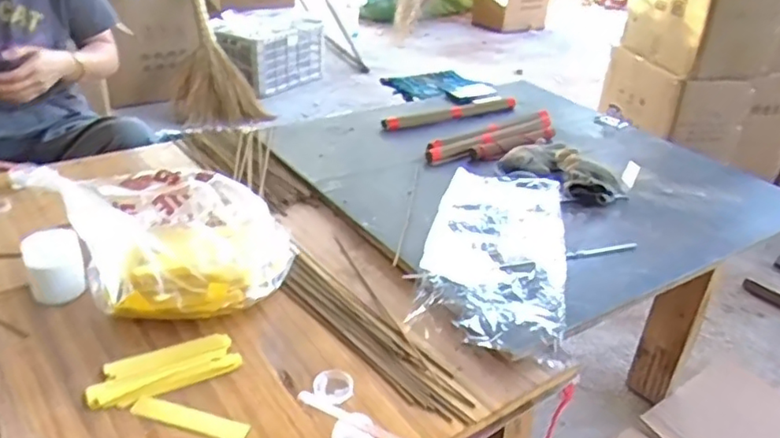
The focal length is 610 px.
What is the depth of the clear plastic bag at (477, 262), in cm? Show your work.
Edges: (517, 178), (517, 359)
Real size ≈ 23.9 cm
Size in pixels = 359 − 178 = 181 px
Depth = focal length × real size ÷ size in pixels = 610 × 23.9 ÷ 181 = 80.5 cm
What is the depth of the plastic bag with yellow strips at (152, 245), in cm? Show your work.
Edges: (9, 175), (292, 261)
Real size ≈ 35.7 cm
Size in pixels = √((292 − 9)² + (261 − 175)²) = 296 px
Depth = focal length × real size ÷ size in pixels = 610 × 35.7 ÷ 296 = 73.6 cm
